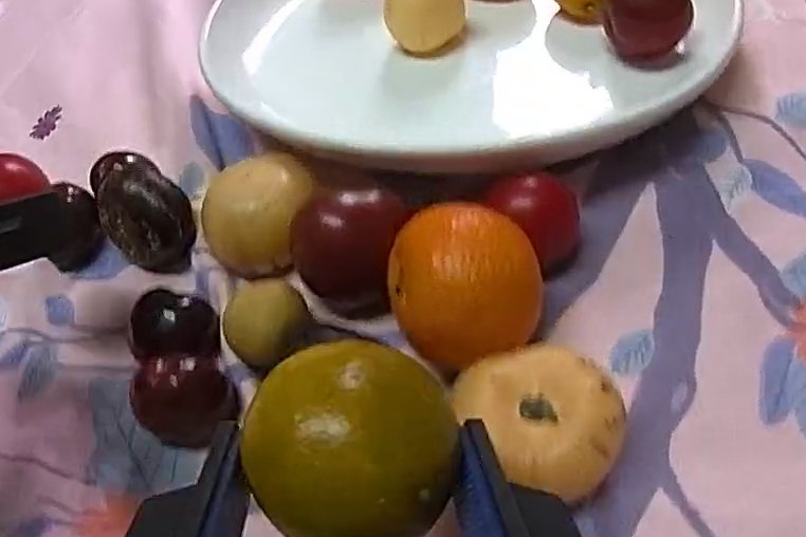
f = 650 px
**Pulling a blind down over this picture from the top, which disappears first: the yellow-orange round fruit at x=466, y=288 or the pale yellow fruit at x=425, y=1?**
The pale yellow fruit

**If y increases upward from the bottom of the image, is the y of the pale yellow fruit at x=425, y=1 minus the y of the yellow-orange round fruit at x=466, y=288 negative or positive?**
Positive

